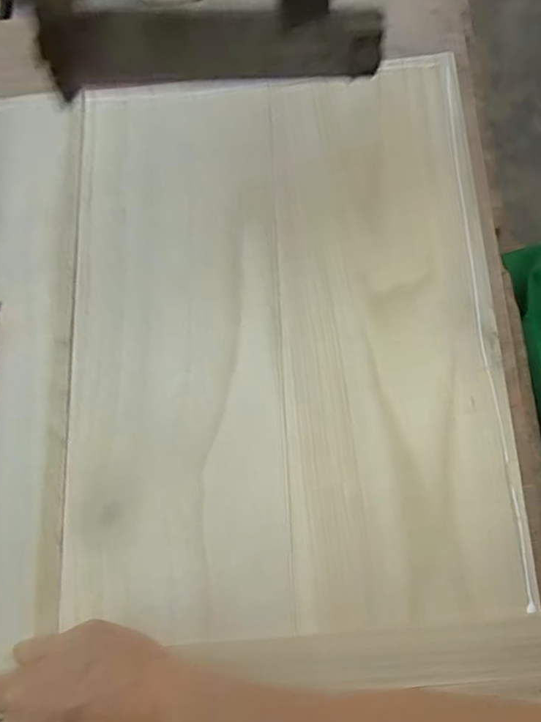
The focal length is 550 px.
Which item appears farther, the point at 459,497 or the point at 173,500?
the point at 173,500

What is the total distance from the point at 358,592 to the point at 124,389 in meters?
0.216

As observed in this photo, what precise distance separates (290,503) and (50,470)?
168mm

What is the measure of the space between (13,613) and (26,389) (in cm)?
15.4

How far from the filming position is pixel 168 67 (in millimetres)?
396

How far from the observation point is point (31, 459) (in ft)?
1.335

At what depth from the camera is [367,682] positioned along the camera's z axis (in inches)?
11.37

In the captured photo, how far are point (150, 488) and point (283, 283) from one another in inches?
6.83

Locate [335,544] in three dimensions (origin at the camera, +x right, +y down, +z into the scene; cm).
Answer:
(4.6, 12.4, 33.9)

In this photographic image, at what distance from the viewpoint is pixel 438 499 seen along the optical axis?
34.2cm

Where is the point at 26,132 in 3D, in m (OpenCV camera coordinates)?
(-0.181, -0.166, 0.516)

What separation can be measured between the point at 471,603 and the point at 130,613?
211 mm

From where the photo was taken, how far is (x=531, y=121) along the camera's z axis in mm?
1291

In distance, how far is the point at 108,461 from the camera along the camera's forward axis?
389 millimetres

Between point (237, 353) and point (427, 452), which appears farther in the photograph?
point (237, 353)

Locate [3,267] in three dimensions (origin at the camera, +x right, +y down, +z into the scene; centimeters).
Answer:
(-19.2, -5.8, 47.6)

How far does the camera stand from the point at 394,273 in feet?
1.338

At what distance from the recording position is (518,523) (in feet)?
1.047

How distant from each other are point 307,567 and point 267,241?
239mm

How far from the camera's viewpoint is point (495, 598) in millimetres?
300
